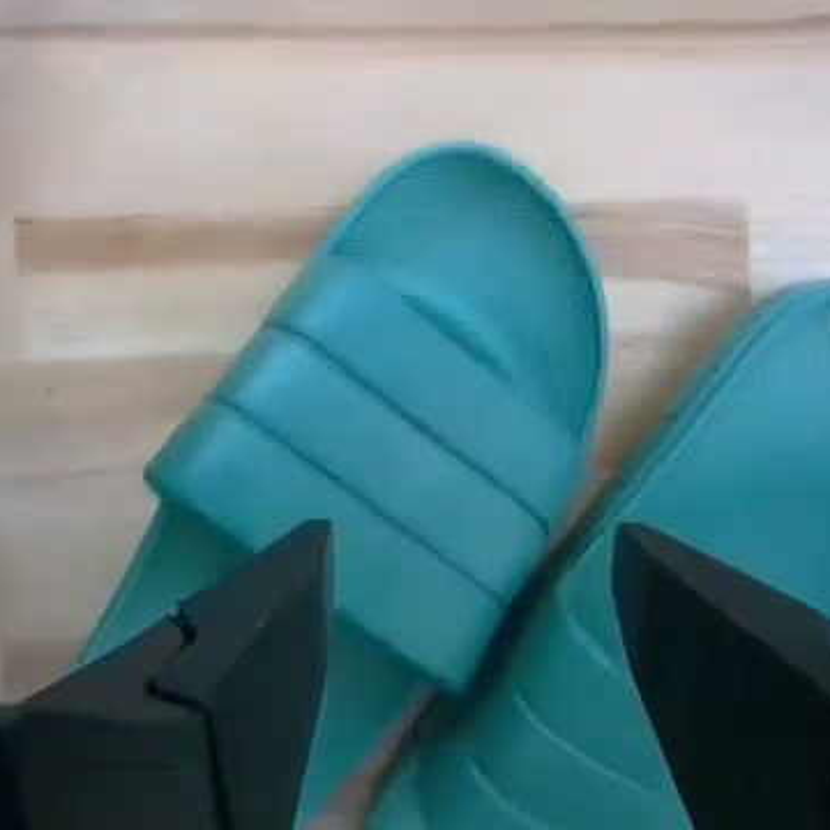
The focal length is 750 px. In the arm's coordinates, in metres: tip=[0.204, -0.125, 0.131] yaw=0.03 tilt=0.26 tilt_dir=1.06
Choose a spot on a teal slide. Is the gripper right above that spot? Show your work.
Teal slide: at (393, 423)
Spot straight below the gripper: (404, 456)
Gap right in the picture ≈ -0.003 m
Gap up in the picture ≈ 0.009 m
Picture right, in the arm's axes = (cos(yaw), sin(yaw)) = (cos(0.03), sin(0.03)) = (1.000, 0.030)
Picture up, in the arm's axes = (-sin(yaw), cos(yaw)) = (-0.030, 1.000)
Move = gap right × picture right + gap up × picture up = -0.003 × (1.000, 0.030) + 0.009 × (-0.030, 1.000) = (-0.003, 0.009) m
Target = tip + move = (0.204, -0.125) + (-0.003, 0.009) = (0.201, -0.116) m
Distance to move = √((-0.003)² + 0.009²) = 0.009 m
Lined up (within 0.02 m)? 0.009 < 0.02, so yes
